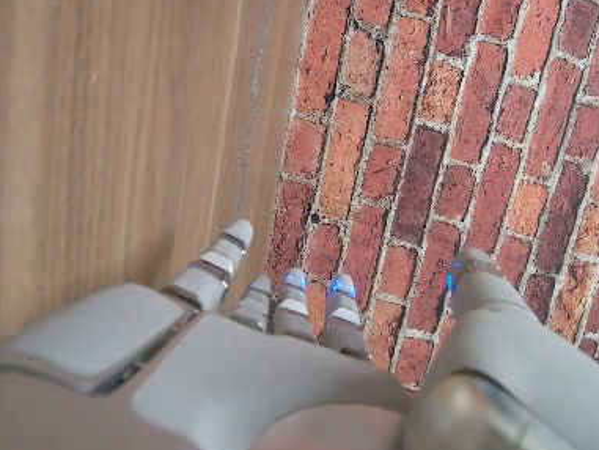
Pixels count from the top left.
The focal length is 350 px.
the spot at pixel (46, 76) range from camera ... 10.9 cm
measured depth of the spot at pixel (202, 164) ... 23.9 cm
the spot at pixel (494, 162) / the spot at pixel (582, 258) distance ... 24.4 cm
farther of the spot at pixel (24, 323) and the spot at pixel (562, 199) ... The spot at pixel (562, 199)
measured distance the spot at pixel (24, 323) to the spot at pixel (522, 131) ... 68.9 cm
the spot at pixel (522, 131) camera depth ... 58.3 cm
